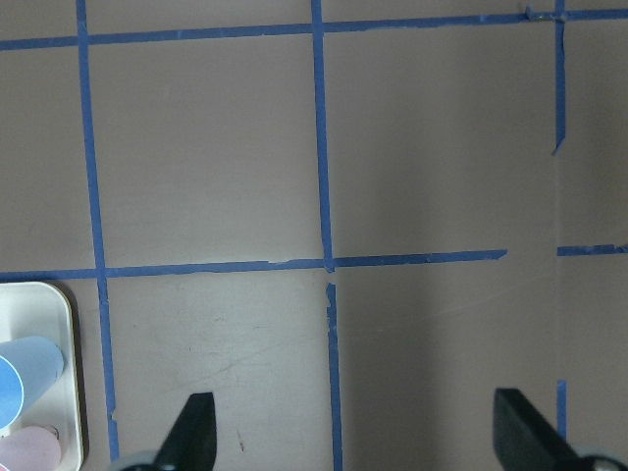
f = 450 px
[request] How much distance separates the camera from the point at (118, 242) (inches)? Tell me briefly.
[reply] I'd say 18.8 in.
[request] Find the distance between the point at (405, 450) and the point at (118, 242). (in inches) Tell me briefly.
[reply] Best guess: 14.8 in.
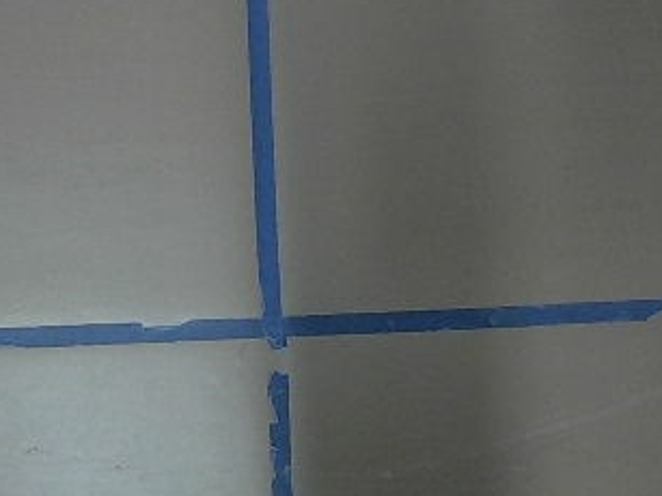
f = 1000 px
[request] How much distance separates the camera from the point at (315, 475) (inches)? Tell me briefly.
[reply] I'd say 18.9 in.
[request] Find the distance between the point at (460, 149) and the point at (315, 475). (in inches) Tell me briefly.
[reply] Best guess: 6.7 in.
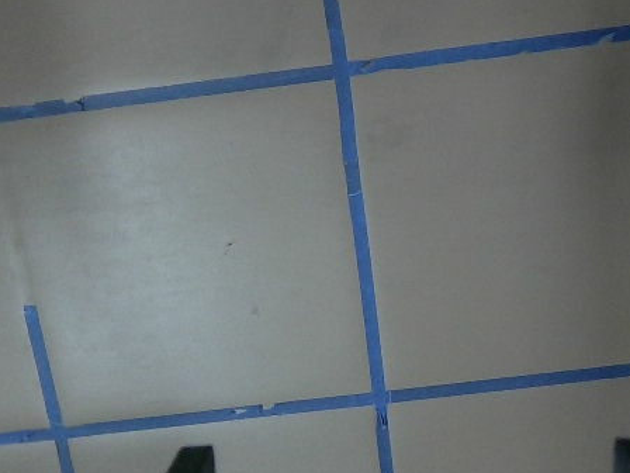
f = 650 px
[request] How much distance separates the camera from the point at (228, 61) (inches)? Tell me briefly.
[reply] I'd say 17.5 in.
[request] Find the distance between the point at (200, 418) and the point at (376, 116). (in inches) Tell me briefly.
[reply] Best guess: 10.3 in.
